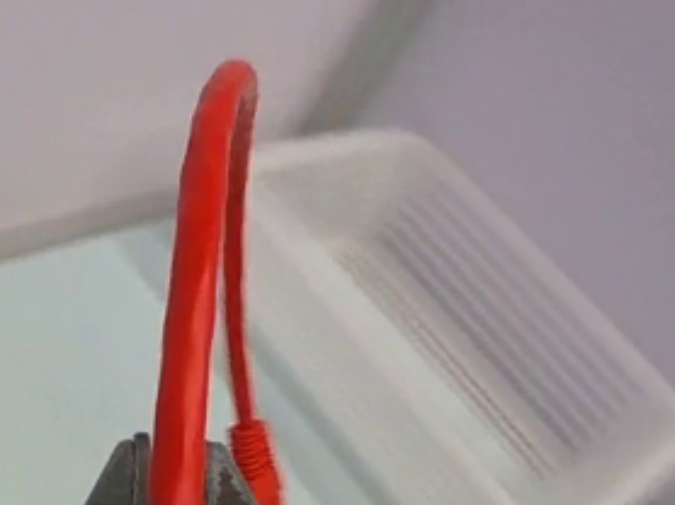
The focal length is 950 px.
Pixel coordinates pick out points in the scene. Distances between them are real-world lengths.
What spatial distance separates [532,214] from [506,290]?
0.214ft

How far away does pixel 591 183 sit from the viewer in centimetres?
79.2

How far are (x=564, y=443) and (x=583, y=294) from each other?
4.79 inches

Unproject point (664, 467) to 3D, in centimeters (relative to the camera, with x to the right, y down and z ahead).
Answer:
(22.9, 15.4, 70.1)

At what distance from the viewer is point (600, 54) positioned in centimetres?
76.6

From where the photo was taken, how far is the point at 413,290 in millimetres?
864

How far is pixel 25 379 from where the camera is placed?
1.937 feet

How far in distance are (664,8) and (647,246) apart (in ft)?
0.568

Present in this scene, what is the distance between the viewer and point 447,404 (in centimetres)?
78.9

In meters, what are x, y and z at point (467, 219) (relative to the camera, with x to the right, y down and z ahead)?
(0.108, -0.026, 0.846)

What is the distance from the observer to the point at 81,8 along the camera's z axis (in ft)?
1.896

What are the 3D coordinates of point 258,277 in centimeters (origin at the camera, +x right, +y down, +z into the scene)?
(-5.9, 1.9, 69.7)

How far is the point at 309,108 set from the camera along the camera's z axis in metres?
0.891

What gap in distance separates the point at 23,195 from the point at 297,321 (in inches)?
8.60

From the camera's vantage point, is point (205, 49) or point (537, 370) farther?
point (537, 370)

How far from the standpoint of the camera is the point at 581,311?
0.800 meters

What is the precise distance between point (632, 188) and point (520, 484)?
244mm

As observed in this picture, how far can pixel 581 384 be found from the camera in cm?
80.0

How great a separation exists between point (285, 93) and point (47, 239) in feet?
0.835
